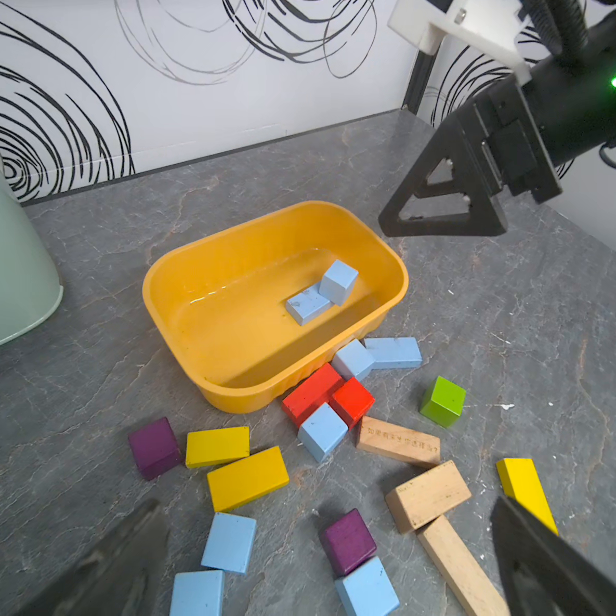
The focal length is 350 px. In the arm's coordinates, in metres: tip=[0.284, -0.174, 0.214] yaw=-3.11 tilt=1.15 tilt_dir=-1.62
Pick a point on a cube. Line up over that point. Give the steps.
Cube: pixel (152, 441)
Spot straight below the gripper: (276, 568)
Gap right in the picture ≈ -0.103 m
Gap up in the picture ≈ 0.071 m
Picture right, in the arm's axes = (cos(yaw), sin(yaw)) = (cos(-3.11), sin(-3.11)) = (-1.000, -0.032)
Picture up, in the arm's axes = (-sin(yaw), cos(yaw)) = (0.032, -1.000)
Move = gap right × picture right + gap up × picture up = -0.103 × (-1.000, -0.032) + 0.071 × (0.032, -1.000) = (0.105, -0.068) m
New position = tip + move = (0.284, -0.174) + (0.105, -0.068) = (0.389, -0.242) m
Distance to move = √(0.105² + (-0.068)²) = 0.125 m
Lined up before the move (within 0.02 m)? 0.125 ≥ 0.02, so no
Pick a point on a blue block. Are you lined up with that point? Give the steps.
Blue block: pixel (232, 530)
Spot straight below the gripper: (276, 568)
Gap right in the picture ≈ -0.034 m
Gap up in the picture ≈ 0.018 m
Picture right, in the arm's axes = (cos(yaw), sin(yaw)) = (cos(-3.11), sin(-3.11)) = (-1.000, -0.032)
Picture up, in the arm's axes = (-sin(yaw), cos(yaw)) = (0.032, -1.000)
Move = gap right × picture right + gap up × picture up = -0.034 × (-1.000, -0.032) + 0.018 × (0.032, -1.000) = (0.035, -0.017) m
New position = tip + move = (0.284, -0.174) + (0.035, -0.017) = (0.319, -0.191) m
Distance to move = √(0.035² + (-0.017)²) = 0.039 m
Lined up (within 0.02 m)? 0.039 ≥ 0.02, so no
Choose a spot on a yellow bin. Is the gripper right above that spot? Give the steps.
Yellow bin: pixel (222, 285)
Spot straight below the gripper: (276, 568)
Gap right in the picture ≈ -0.083 m
Gap up in the picture ≈ 0.243 m
Picture right, in the arm's axes = (cos(yaw), sin(yaw)) = (cos(-3.11), sin(-3.11)) = (-1.000, -0.032)
Picture up, in the arm's axes = (-sin(yaw), cos(yaw)) = (0.032, -1.000)
Move = gap right × picture right + gap up × picture up = -0.083 × (-1.000, -0.032) + 0.243 × (0.032, -1.000) = (0.091, -0.240) m
New position = tip + move = (0.284, -0.174) + (0.091, -0.240) = (0.375, -0.414) m
Distance to move = √(0.091² + (-0.240)²) = 0.257 m
Lined up (within 0.02 m)? 0.257 ≥ 0.02, so no
